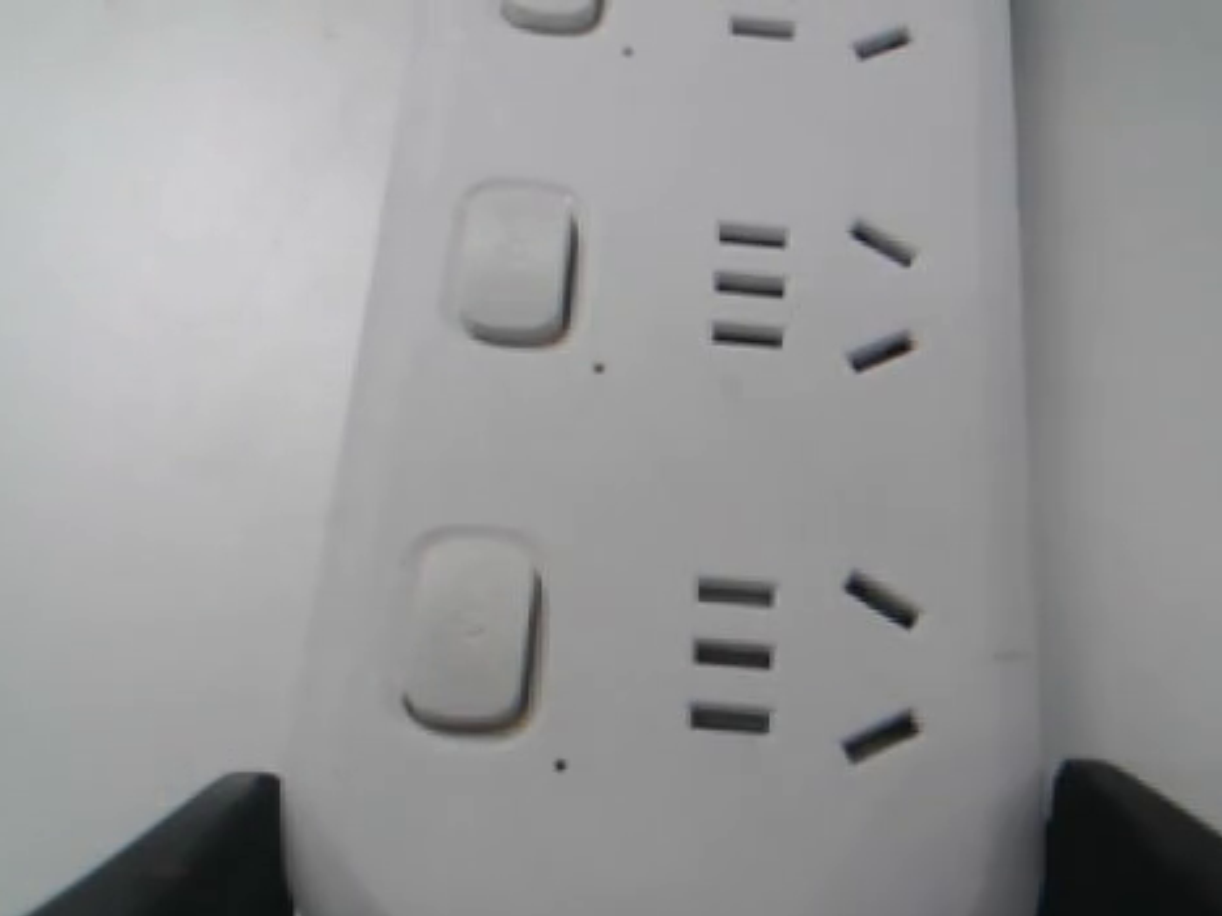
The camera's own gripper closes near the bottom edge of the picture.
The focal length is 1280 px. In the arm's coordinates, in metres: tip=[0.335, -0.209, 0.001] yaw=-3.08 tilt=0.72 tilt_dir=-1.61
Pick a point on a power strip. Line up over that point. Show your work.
Power strip: pixel (665, 744)
Where the gripper would land: (669, 913)
Gap right in the image ~ -0.002 m
Gap up in the image ~ 0.011 m
Image right, in the arm's axes = (cos(yaw), sin(yaw)) = (cos(-3.08), sin(-3.08)) = (-0.998, -0.062)
Image up, in the arm's axes = (-sin(yaw), cos(yaw)) = (0.062, -0.998)
Move = gap right * image right + gap up * image up = -0.002 * (-0.998, -0.062) + 0.011 * (0.062, -0.998) = (0.003, -0.011) m
Target = tip + move = (0.335, -0.209) + (0.003, -0.011) = (0.338, -0.220) m
Distance to move = sqrt(0.003**2 + (-0.011)**2) = 0.011 m
Lined up before the move (within 0.02 m)? 0.011 < 0.02, so yes
